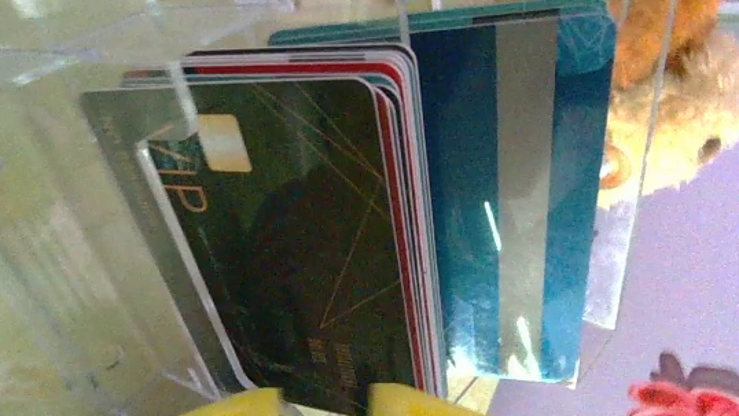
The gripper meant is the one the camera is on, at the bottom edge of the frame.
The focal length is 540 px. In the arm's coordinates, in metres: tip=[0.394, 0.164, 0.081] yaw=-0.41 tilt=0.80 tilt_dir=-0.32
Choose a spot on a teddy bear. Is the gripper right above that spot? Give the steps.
Teddy bear: at (702, 114)
Spot straight below the gripper: (126, 276)
Offset right in the picture ≈ 0.192 m
Offset up in the picture ≈ 0.021 m
Picture right, in the arm's axes = (cos(yaw), sin(yaw)) = (cos(-0.41), sin(-0.41)) = (0.917, -0.399)
Picture up, in the arm's axes = (-sin(yaw), cos(yaw)) = (0.399, 0.917)
Move = offset right × picture right + offset up × picture up = 0.192 × (0.917, -0.399) + 0.021 × (0.399, 0.917) = (0.184, -0.057) m
Goal = tip + move = (0.394, 0.164) + (0.184, -0.057) = (0.578, 0.107) m
Length of the move = √(0.184² + (-0.057)²) = 0.193 m
Lined up (within 0.02 m)? 0.193 ≥ 0.02, so no
